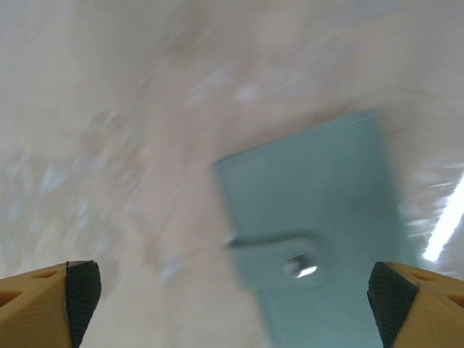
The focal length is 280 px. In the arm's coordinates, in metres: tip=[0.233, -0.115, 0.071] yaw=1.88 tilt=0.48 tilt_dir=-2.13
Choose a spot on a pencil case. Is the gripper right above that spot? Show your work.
Pencil case: at (319, 196)
Going straight down, the gripper lands at: (265, 238)
Gap right in the picture ~ 0.025 m
Gap up in the picture ~ 0.021 m
Picture right, in the arm's axes = (cos(yaw), sin(yaw)) = (cos(1.88), sin(1.88)) = (-0.304, 0.953)
Picture up, in the arm's axes = (-sin(yaw), cos(yaw)) = (-0.953, -0.304)
Move = gap right * picture right + gap up * picture up = 0.025 * (-0.304, 0.953) + 0.021 * (-0.953, -0.304) = (-0.028, 0.017) m
New position = tip + move = (0.233, -0.115) + (-0.028, 0.017) = (0.205, -0.098) m
Distance to move = sqrt((-0.028)**2 + 0.017**2) = 0.033 m
Lined up (within 0.02 m)? 0.033 >= 0.02, so no
